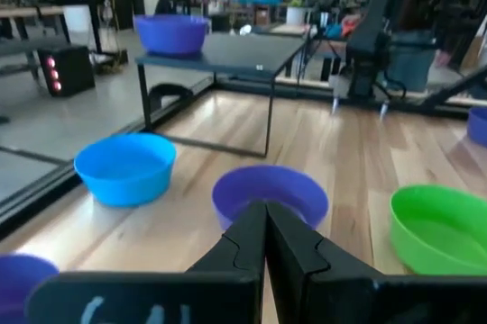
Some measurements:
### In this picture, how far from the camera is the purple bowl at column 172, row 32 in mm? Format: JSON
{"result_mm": 420}

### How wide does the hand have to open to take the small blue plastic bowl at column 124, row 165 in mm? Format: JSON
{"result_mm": 108}

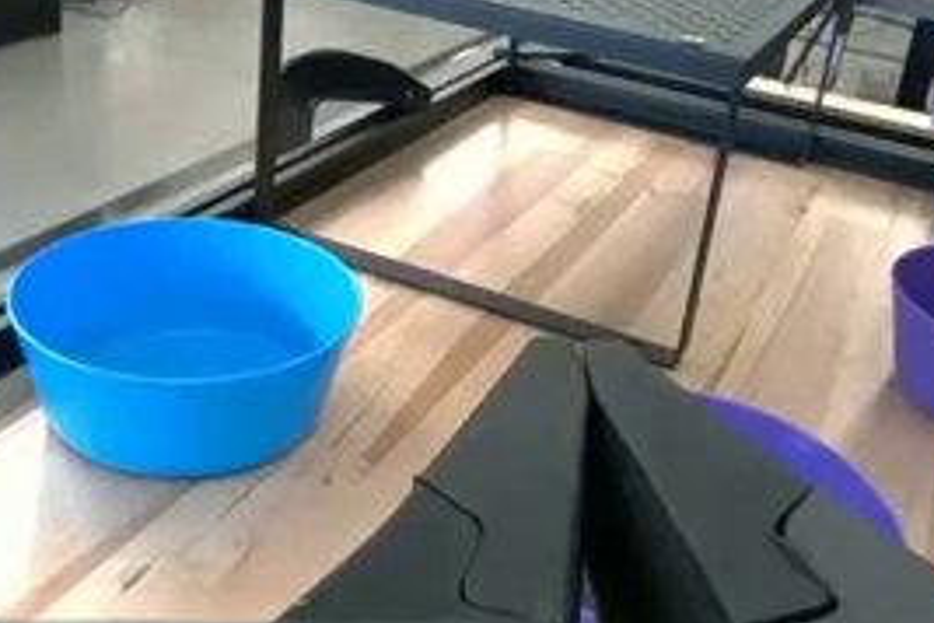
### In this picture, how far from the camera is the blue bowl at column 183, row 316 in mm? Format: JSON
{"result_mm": 431}

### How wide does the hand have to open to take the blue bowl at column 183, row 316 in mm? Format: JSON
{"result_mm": 98}

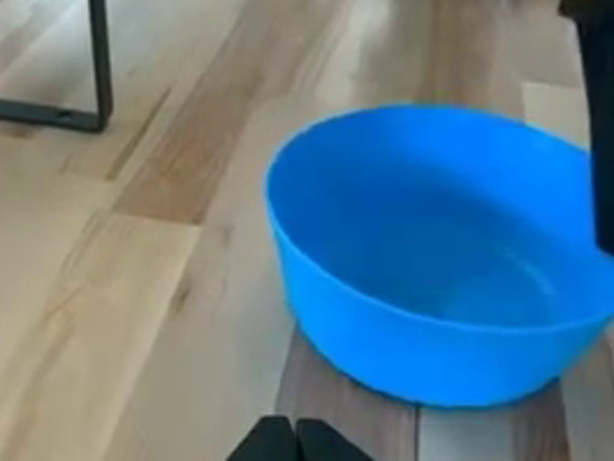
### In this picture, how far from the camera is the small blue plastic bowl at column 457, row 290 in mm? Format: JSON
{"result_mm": 266}

